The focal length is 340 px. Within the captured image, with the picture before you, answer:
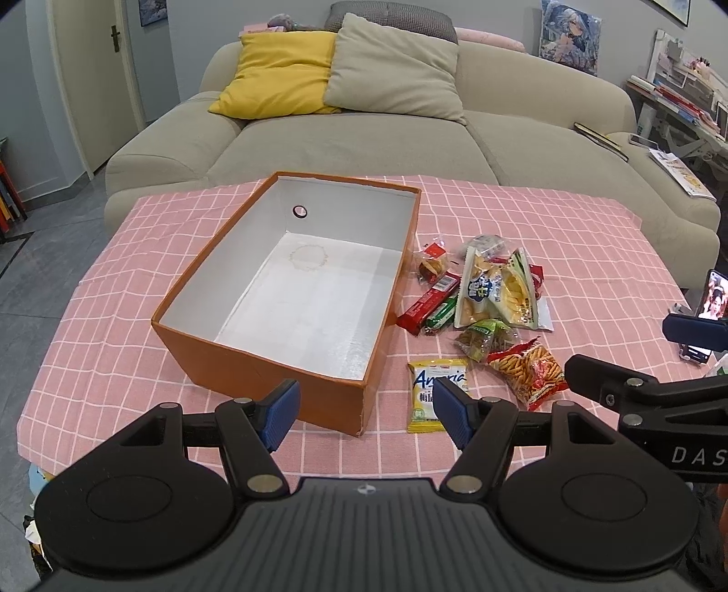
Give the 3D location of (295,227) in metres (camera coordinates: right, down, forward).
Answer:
(-0.112, -0.125, 0.533)

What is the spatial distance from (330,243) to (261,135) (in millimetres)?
557

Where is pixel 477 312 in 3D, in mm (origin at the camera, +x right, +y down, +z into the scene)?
(138, 9, 405)

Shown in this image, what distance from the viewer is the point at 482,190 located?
683mm

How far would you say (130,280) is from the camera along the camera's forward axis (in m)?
0.450

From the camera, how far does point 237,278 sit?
0.428 metres

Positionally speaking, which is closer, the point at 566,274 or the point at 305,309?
the point at 305,309

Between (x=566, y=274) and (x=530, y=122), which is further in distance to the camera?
(x=530, y=122)

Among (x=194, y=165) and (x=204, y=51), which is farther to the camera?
(x=204, y=51)

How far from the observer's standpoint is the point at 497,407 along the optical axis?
0.096m

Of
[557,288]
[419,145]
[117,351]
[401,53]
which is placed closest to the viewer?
[117,351]

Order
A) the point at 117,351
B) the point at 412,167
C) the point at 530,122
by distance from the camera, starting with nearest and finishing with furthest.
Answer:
the point at 117,351, the point at 412,167, the point at 530,122

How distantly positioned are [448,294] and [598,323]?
0.252 m

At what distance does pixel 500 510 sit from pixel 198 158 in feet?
3.078

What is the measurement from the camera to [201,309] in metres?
0.359

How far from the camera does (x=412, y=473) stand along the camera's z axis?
0.306m

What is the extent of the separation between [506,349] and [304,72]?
1.026 m

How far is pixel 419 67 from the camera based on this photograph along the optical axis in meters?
0.908

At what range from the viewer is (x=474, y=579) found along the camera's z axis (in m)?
0.036

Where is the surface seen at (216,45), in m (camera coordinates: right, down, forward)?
(-0.672, -1.172, 1.090)

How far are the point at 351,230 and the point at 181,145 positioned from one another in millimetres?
607

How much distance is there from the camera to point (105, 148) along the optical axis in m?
1.786

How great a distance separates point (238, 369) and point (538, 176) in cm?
83.5
